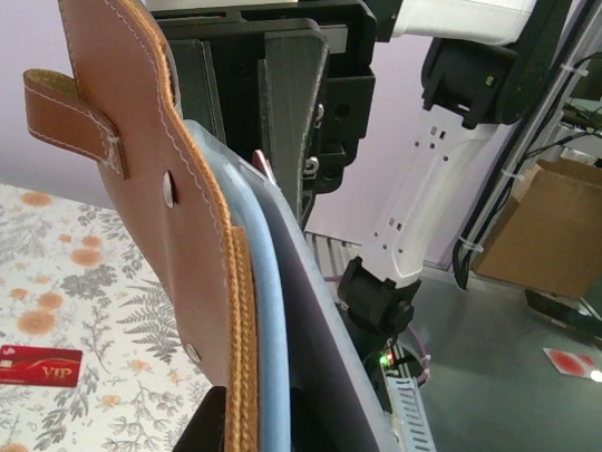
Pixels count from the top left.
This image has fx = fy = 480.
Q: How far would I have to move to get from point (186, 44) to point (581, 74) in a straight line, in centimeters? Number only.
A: 81.9
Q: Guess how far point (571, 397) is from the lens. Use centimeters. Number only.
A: 73.2
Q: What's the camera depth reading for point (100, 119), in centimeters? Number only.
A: 11.7
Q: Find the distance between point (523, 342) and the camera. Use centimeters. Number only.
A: 82.4
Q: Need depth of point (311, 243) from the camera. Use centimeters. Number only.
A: 89.4
